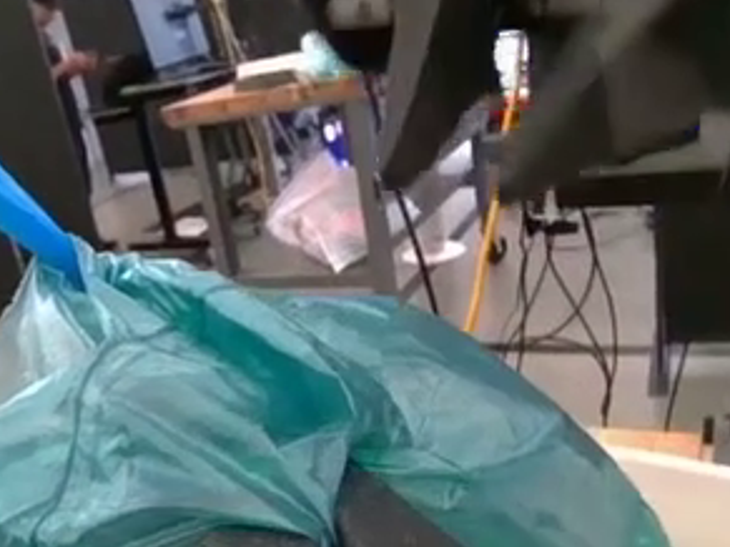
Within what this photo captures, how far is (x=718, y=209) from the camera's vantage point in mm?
947

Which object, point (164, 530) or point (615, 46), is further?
point (615, 46)

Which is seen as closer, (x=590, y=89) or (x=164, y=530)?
(x=164, y=530)

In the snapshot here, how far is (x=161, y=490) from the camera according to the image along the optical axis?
87mm

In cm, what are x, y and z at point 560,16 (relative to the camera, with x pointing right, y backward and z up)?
(5.4, -24.7, 7.2)

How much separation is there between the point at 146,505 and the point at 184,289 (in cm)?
3.1

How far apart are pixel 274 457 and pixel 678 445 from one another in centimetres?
80.0

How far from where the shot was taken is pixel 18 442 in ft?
0.319

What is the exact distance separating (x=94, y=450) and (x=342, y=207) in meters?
2.681

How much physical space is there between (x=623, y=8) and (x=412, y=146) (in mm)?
55

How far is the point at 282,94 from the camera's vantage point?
243.5 centimetres

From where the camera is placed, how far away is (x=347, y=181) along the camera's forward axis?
9.069 feet

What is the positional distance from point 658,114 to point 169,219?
4237mm

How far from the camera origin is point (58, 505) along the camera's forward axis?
0.090 metres

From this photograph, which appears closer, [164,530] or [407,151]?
[164,530]

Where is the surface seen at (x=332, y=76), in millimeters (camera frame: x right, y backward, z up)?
(-105, -2414, 563)

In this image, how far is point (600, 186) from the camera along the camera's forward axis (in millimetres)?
991

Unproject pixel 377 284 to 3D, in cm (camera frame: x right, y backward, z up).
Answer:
(3.0, -271.9, -4.1)

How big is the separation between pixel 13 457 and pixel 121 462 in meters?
0.017

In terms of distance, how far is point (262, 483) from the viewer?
87 mm

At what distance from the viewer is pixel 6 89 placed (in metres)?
3.154
